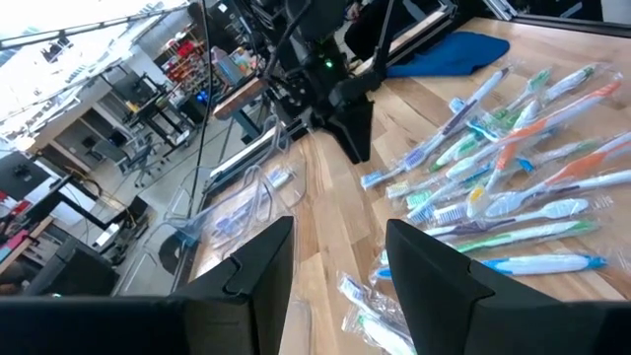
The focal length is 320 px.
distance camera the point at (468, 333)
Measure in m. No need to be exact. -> 0.06
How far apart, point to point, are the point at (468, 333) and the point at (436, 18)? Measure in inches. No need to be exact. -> 32
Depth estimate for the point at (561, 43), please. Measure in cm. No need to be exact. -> 43
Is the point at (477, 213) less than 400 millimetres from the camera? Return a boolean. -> True
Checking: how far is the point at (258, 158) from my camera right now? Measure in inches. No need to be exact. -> 31
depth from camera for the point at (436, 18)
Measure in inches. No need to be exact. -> 29
